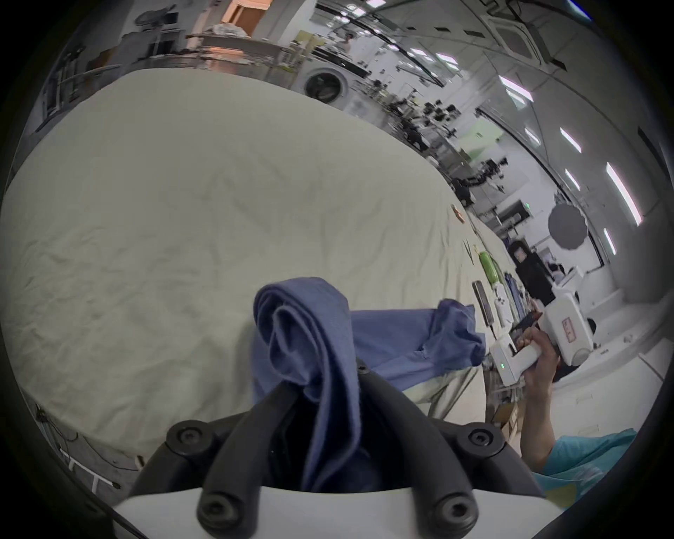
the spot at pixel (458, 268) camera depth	57.2 cm
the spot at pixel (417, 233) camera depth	51.2 cm
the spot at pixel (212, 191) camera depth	25.2 cm
